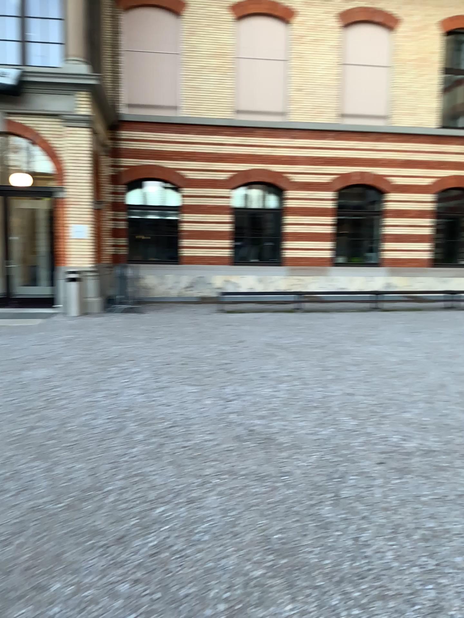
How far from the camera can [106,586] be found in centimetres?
236

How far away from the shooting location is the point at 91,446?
13.0ft

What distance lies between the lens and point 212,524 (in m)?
2.88

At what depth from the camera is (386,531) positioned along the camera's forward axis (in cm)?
283

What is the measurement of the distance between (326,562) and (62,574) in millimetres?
1284

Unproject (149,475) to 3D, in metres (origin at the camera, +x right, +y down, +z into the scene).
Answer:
(-0.55, 1.19, 3.49)

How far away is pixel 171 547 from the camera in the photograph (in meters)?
2.65

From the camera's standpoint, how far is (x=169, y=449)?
3.94 metres

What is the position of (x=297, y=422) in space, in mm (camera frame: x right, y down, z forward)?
(589, 1071, 4543)

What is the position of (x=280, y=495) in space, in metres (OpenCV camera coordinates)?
(0.31, 1.22, 3.23)

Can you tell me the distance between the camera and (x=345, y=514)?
301 centimetres

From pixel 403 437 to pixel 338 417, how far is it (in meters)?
0.63

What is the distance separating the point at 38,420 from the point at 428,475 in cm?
320

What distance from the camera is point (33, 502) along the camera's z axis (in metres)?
3.13

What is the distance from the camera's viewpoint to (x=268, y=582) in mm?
2400
